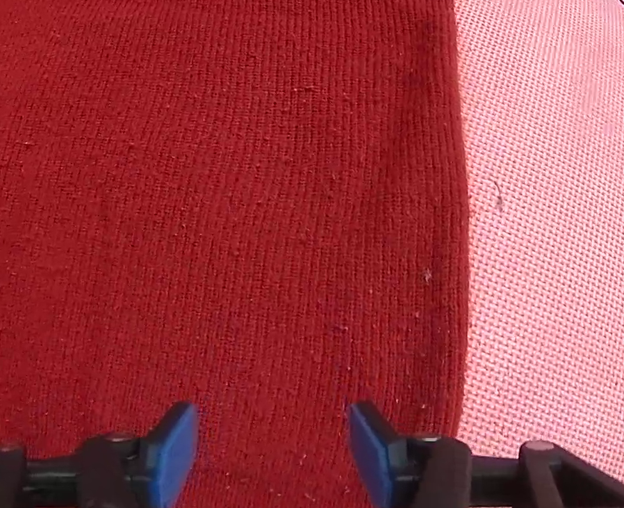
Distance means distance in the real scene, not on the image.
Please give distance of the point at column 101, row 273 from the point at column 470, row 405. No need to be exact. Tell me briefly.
About 21 cm apart.
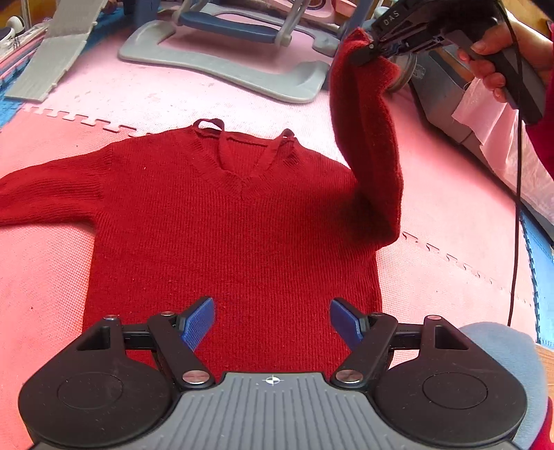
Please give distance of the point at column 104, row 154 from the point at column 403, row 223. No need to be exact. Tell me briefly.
About 66 cm apart.
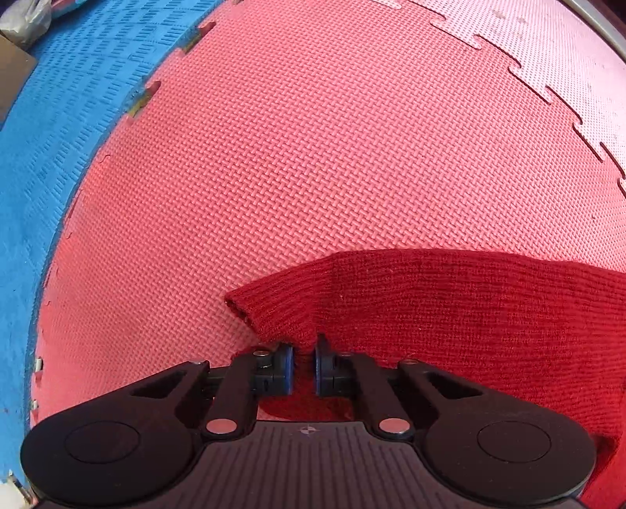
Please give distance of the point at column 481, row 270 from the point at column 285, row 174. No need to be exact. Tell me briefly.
About 13 cm apart.
